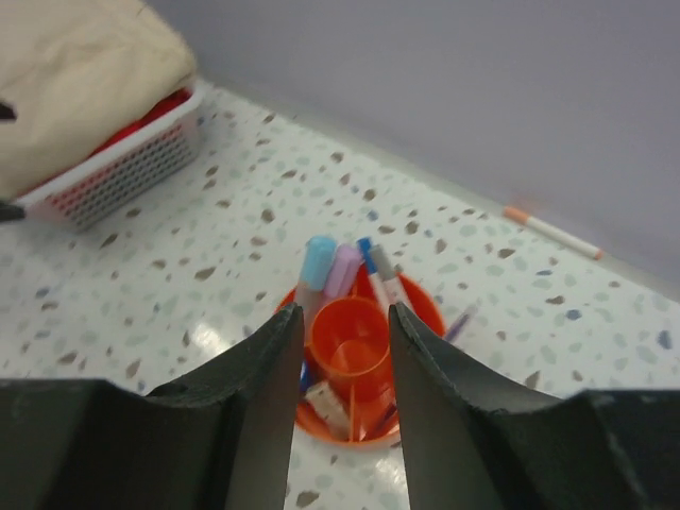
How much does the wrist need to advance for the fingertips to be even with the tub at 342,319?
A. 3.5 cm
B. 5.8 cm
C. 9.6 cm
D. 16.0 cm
C.
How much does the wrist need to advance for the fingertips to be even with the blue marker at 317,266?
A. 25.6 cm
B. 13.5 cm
B.
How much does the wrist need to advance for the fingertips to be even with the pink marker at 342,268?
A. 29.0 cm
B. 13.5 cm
B.
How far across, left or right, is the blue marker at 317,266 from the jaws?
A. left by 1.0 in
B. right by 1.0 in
A.
